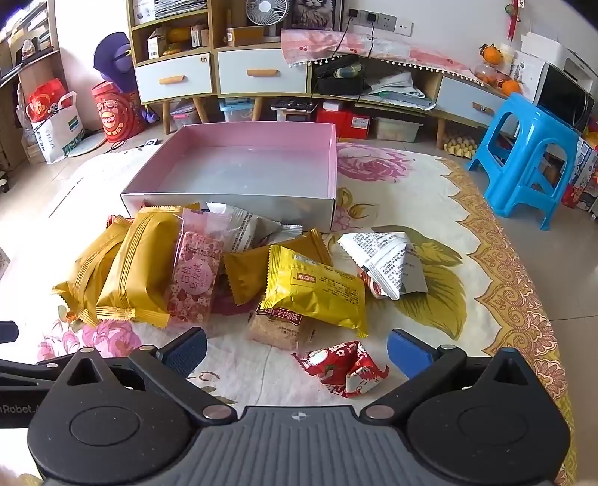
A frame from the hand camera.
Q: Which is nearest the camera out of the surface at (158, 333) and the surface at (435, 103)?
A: The surface at (158, 333).
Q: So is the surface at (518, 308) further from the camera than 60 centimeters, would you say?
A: No
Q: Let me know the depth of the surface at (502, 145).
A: Looks like 102.3 centimeters.
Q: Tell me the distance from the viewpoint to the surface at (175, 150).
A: Its depth is about 38.6 centimeters.
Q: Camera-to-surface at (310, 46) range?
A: About 82.8 centimeters.
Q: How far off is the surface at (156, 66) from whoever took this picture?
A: Looks like 84.8 centimeters.
